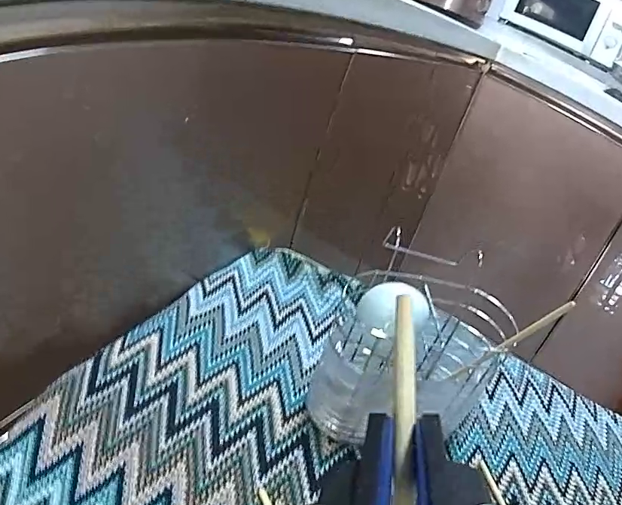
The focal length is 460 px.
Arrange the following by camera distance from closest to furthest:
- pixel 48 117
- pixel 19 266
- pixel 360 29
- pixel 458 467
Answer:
1. pixel 458 467
2. pixel 48 117
3. pixel 19 266
4. pixel 360 29

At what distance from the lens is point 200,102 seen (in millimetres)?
377

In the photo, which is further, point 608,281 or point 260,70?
point 608,281

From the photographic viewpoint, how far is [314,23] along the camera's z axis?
433 millimetres

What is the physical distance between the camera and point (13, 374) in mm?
326

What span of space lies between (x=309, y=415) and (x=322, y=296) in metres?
0.175

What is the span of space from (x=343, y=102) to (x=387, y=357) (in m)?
0.370

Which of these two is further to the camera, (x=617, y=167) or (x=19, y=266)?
(x=617, y=167)

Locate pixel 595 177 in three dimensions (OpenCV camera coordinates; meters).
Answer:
(0.631, -0.189, 0.899)

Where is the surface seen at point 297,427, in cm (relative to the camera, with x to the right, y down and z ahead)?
(-1.5, 14.9, 37.7)

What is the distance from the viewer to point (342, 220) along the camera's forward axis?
0.772 meters

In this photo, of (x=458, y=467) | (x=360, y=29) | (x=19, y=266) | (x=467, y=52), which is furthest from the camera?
(x=467, y=52)

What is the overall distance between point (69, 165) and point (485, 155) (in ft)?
3.164

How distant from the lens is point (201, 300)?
1.563 feet

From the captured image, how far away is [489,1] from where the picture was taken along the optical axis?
1.280 m

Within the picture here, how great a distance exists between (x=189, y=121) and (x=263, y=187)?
163 millimetres

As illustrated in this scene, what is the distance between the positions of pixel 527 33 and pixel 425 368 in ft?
4.793

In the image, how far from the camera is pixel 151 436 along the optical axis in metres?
0.333

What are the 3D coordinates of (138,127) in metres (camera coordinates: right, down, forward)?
(-0.137, -0.098, 0.336)

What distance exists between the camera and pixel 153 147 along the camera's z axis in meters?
0.359

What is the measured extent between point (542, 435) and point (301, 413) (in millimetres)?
263

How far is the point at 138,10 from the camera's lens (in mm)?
273

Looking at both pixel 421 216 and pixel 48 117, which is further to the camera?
pixel 421 216
